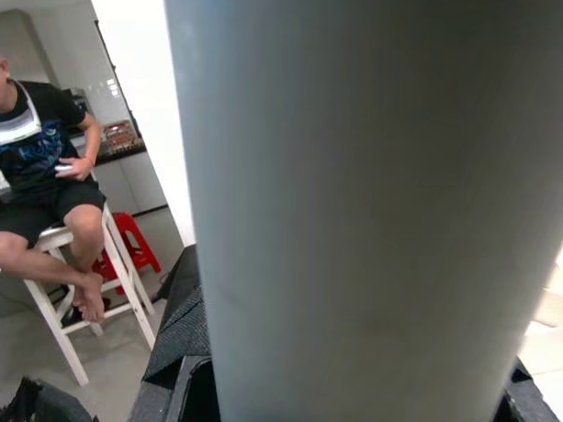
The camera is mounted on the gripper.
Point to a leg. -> x=355, y=221
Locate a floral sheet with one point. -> There isn't a floral sheet in this view.
